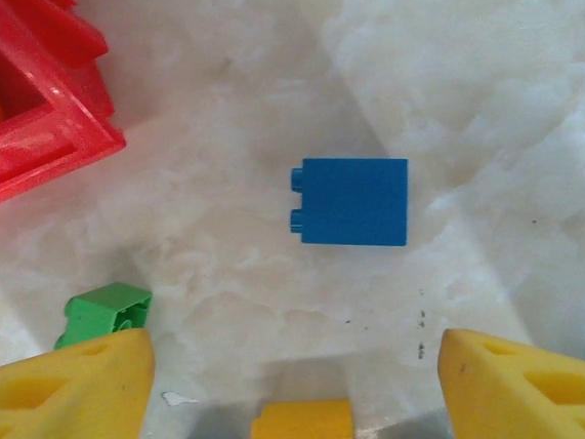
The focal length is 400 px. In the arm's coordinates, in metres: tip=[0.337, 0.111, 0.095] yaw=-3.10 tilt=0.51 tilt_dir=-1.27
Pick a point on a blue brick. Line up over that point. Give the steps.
Blue brick: pixel (350, 201)
Spot straight below the gripper: (322, 284)
Offset right in the picture: about 0.013 m
Offset up in the picture: about 0.035 m
Picture right, in the arm's axes = (cos(yaw), sin(yaw)) = (cos(-3.10), sin(-3.10)) = (-0.999, -0.042)
Picture up, in the arm's axes = (-sin(yaw), cos(yaw)) = (0.042, -0.999)
Move = offset right * picture right + offset up * picture up = 0.013 * (-0.999, -0.042) + 0.035 * (0.042, -0.999) = (-0.012, -0.036) m
New position = tip + move = (0.337, 0.111) + (-0.012, -0.036) = (0.325, 0.075) m
Length of the move = sqrt((-0.012)^2 + (-0.036)^2) = 0.038 m
Lined up to begin with (within 0.02 m)? 0.038 >= 0.02, so no
